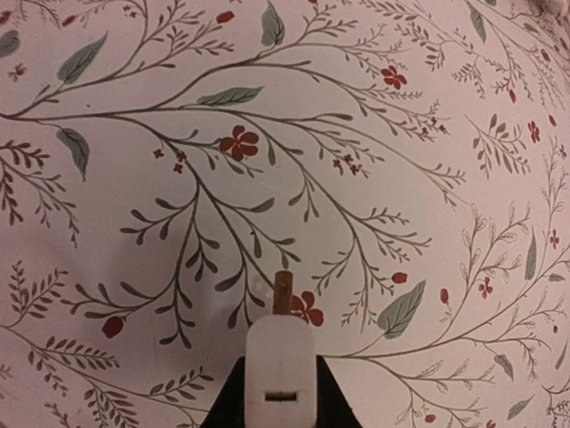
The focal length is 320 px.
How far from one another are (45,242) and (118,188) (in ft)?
0.137

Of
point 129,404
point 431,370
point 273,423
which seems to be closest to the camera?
point 273,423

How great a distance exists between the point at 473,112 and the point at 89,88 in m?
0.210

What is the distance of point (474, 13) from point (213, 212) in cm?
23.7

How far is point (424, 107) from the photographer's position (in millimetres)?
154

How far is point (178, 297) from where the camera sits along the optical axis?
4.71 inches

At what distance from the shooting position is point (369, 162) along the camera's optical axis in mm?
143

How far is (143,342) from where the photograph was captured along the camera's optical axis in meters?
0.114

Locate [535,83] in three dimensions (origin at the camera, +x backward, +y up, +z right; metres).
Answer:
(-0.186, 0.104, 0.203)

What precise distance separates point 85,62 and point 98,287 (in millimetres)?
104

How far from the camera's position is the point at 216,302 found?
0.403 feet

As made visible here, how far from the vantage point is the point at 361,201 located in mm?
140

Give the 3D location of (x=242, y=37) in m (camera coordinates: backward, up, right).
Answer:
(-0.136, 0.085, -0.020)

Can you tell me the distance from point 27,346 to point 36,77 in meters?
0.128

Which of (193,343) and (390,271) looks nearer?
(193,343)

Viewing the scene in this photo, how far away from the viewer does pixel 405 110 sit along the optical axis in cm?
15.1

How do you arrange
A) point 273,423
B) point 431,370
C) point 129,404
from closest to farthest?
point 273,423 → point 129,404 → point 431,370

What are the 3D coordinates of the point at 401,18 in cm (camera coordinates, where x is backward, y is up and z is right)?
(-15.9, 11.9, 7.2)

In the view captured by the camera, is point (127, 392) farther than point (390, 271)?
No

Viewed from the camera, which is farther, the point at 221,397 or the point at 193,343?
the point at 193,343

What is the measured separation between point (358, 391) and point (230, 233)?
0.095 meters

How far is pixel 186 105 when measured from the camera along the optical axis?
0.127m

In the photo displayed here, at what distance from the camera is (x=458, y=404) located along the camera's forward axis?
5.65 inches
